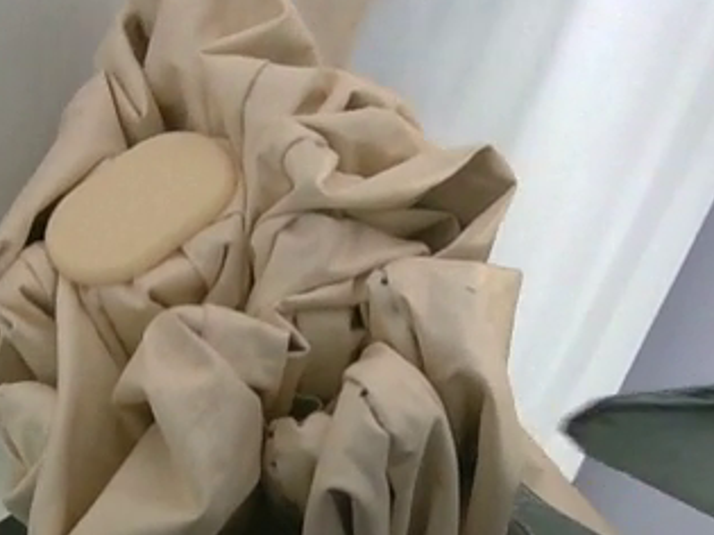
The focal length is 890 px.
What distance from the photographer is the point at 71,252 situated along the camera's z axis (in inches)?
4.00

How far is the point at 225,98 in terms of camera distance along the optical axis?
108mm

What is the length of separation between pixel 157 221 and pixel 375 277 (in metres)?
0.026

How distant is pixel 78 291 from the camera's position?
0.101 meters

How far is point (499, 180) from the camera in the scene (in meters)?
0.109

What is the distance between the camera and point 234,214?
104mm

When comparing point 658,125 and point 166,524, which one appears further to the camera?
point 658,125

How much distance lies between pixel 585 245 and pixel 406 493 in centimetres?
33.5

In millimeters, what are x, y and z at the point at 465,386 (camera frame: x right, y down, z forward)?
(12, 13, 97)

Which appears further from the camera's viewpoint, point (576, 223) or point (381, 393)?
point (576, 223)

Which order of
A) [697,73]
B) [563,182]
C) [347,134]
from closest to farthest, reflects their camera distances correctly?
[347,134] → [563,182] → [697,73]

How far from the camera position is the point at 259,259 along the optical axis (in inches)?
4.00

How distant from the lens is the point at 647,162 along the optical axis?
43.9cm

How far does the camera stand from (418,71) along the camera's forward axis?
0.211m

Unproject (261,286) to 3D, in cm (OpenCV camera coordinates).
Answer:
(-1.1, 0.2, 10.0)

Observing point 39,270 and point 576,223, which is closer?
point 39,270

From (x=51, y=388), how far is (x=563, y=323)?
14.31 inches

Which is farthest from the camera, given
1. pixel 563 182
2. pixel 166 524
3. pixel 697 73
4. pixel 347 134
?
pixel 697 73

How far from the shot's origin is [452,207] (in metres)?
0.108

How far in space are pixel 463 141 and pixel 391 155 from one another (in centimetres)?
14.3

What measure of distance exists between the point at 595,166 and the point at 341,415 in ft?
0.982

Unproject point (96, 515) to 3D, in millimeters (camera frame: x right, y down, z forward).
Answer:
(-26, 24, 85)

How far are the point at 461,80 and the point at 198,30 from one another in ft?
0.418
